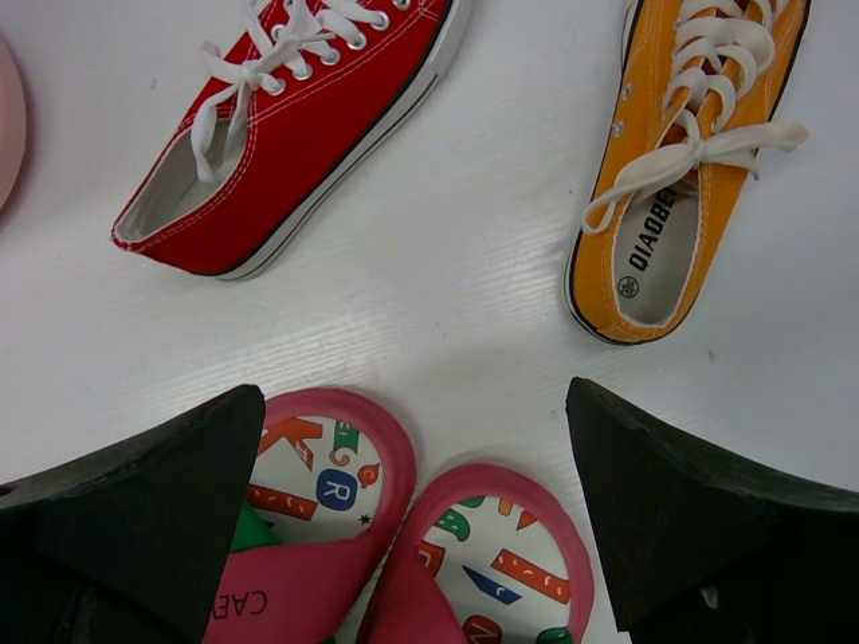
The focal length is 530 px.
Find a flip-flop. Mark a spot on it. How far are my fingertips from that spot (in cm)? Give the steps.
Where the fingertips would meet: at (413, 394), depth: about 14.9 cm
Flip-flop: at (487, 566), depth: about 26.5 cm
Forward = object depth - fingertip depth = 26.5 - 14.9 = 11.6 cm
Right of the fingertips: about 3.3 cm
Down from the fingertips: about 10.2 cm
Straight-line distance = sqrt(forward^2 + right^2 + down^2) = sqrt(11.6^2 + 3.3^2 + 10.2^2) = 15.8 cm
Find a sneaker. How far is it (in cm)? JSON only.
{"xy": [324, 77], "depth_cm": 25.7}
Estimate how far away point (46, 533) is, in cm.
6.6
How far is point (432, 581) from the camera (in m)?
0.247
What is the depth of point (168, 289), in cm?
31.9
